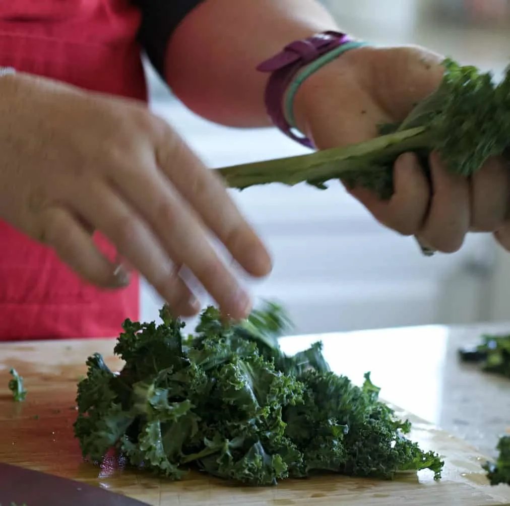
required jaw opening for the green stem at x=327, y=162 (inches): 0.6
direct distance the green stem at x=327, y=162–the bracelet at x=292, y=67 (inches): 5.9
